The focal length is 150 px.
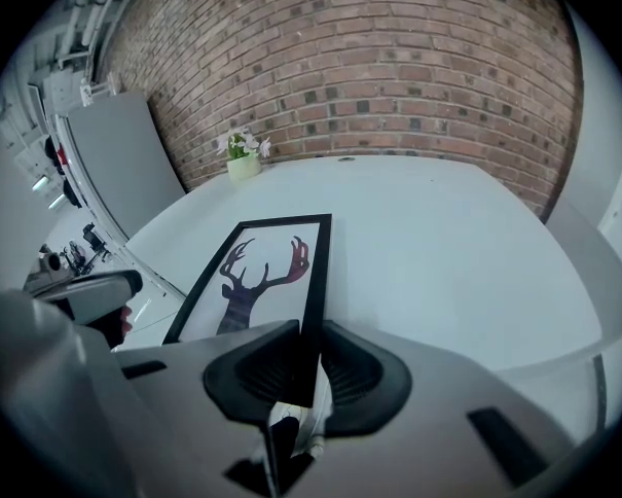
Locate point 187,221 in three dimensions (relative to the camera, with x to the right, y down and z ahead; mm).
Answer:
(-320, -70, 337)

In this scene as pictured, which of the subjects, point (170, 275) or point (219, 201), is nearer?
point (170, 275)

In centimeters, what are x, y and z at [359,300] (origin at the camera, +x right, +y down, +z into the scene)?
(4.1, 4.5, 12.7)

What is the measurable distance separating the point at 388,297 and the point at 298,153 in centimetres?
64.4

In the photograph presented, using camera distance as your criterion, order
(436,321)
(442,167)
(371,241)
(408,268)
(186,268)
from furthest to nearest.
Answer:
(442,167)
(186,268)
(371,241)
(408,268)
(436,321)

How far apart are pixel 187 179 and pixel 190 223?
36.22 inches

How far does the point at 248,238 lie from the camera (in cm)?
20.5

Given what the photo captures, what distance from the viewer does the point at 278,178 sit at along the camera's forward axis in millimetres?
427

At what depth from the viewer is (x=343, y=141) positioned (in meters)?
0.49

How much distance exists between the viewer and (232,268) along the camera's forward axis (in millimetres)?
168

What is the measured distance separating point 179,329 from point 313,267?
0.16 m

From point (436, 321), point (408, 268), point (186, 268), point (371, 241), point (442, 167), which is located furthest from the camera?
point (442, 167)

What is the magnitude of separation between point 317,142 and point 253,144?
24.0 centimetres

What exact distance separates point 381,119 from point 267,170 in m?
0.45

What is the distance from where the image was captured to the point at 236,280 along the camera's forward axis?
0.16 metres

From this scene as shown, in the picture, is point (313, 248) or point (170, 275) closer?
point (313, 248)

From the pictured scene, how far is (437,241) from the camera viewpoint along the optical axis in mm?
158

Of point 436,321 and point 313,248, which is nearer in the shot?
point 436,321

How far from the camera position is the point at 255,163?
0.50 m

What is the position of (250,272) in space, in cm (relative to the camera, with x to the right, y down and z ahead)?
(-6.5, 2.5, 15.9)

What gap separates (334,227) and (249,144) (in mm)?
466

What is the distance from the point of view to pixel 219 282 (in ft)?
0.51

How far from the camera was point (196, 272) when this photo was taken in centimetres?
18.3
